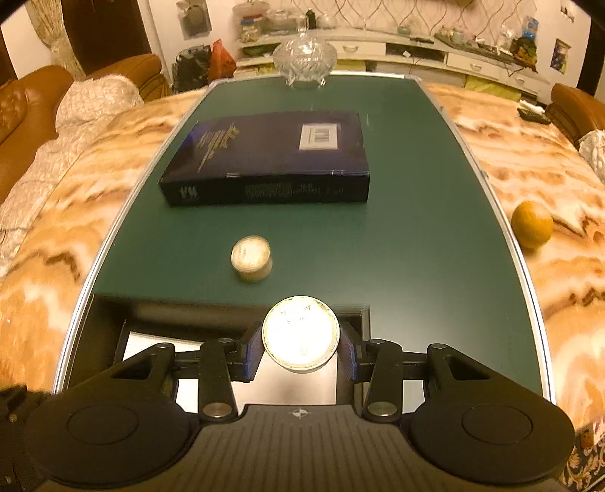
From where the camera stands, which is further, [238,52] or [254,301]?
[238,52]

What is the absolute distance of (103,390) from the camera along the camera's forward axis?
0.177ft

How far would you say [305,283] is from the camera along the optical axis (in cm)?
28.6

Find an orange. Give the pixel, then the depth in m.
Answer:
(532,224), 0.260 m

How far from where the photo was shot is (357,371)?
0.308ft

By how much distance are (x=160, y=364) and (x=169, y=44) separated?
245.9 centimetres

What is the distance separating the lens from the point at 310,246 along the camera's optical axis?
0.311 meters

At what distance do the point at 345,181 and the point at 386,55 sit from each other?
176.0 centimetres

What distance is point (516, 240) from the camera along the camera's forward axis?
290mm

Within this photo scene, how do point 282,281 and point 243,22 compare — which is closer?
point 282,281

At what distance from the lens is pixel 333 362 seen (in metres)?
0.236

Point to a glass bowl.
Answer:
[304,61]

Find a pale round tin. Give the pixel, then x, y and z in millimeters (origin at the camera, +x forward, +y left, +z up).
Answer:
[301,333], at (127, -1, -33)

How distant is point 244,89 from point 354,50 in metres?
1.340

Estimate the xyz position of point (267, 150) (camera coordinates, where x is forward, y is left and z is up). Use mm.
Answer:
(341, 41, 141)

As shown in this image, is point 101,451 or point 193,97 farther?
point 193,97

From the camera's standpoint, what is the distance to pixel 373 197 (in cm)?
34.5

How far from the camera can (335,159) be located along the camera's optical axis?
319 mm

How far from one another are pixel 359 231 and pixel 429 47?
1866 millimetres

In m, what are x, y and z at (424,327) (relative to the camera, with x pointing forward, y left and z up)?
(0.247, -0.119, -0.064)
